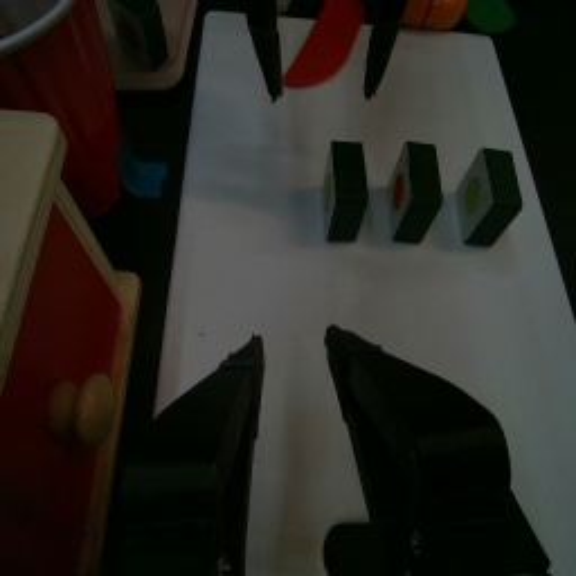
Could you tell me how far apart the spot at pixel <219, 43> and the spot at pixel <491, 340> really are? A rough figure will do. Answer in a sentence.
Answer:
That's roughly 0.27 metres.
Could you tell me how far apart the spot at pixel <232, 73> and the spot at pixel <244, 145> really are? A rough figure will do. Answer in a sentence.
Answer:
That's roughly 0.06 metres.
Could you tell me how far apart the spot at pixel <291, 435> and the spot at pixel <520, 41> really are? A rough figure will do. Answer in a sentence.
Answer:
That's roughly 0.34 metres.
Please tell me the depth of the spot at pixel <232, 73> as seen from the camera. A rough figure will do. Answer in a sentence.
Answer:
It's roughly 0.28 metres from the lens.
Which one is less deep in the scene, the spot at pixel <244, 145> or the spot at pixel <520, 41>? Answer in a sentence.
Answer:
The nearer one is the spot at pixel <244, 145>.
